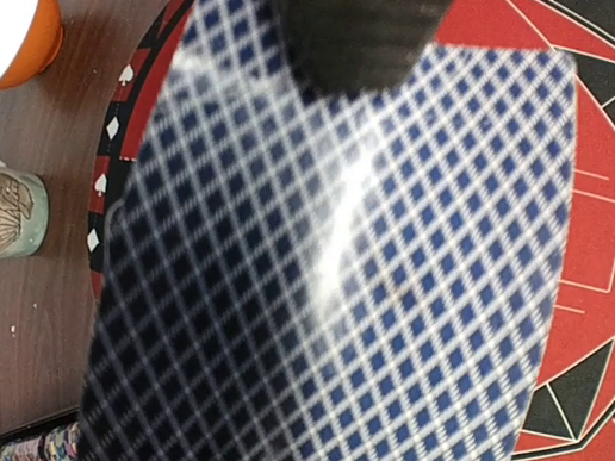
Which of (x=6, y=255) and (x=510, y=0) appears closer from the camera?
(x=510, y=0)

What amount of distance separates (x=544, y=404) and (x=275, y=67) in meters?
0.202

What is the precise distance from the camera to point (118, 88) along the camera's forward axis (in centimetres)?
26.5

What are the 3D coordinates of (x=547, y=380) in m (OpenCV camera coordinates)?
(0.122, 0.074, 0.167)

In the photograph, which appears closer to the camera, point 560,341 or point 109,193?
point 560,341

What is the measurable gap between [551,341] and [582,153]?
0.312 ft

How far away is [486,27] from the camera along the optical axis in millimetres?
184

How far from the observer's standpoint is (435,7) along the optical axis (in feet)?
0.157

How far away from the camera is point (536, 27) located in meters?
0.175

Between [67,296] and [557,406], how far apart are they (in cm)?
34.4

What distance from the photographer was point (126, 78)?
0.263 meters

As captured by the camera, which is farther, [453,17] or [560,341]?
[453,17]

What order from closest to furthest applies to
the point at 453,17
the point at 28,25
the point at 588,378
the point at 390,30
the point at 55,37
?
the point at 390,30, the point at 588,378, the point at 453,17, the point at 28,25, the point at 55,37

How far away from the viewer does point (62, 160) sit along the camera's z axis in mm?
288

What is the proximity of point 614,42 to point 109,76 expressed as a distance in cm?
34.2

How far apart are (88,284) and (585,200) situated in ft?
1.067

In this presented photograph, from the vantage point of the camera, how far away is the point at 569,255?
168 millimetres

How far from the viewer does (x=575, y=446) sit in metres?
0.158

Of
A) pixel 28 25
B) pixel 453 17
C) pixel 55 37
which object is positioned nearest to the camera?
pixel 453 17

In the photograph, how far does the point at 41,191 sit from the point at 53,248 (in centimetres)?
5.0

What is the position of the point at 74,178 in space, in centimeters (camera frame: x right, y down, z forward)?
(-18.5, -4.4, 28.1)

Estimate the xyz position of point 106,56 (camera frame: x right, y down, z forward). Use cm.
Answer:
(-16.1, -14.3, 27.7)

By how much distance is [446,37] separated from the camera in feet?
0.626
